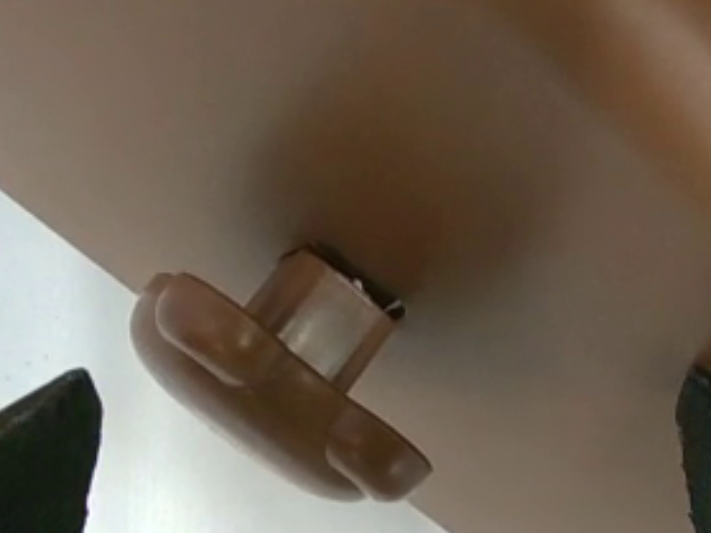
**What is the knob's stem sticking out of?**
A flat brown panel

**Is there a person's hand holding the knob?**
No, no hand is holding the knob.

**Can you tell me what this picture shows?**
It shows a close-up of a shiny brown knob with a lobed edge on a short stem coming out of a brown panel, with a pale surface at the lower left and dark gripper tips at the sides.

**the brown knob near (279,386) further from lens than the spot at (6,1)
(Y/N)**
N

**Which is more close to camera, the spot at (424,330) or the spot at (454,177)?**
the spot at (454,177)

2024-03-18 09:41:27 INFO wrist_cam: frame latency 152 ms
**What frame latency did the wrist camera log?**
The logged frame latency was 152 ms.

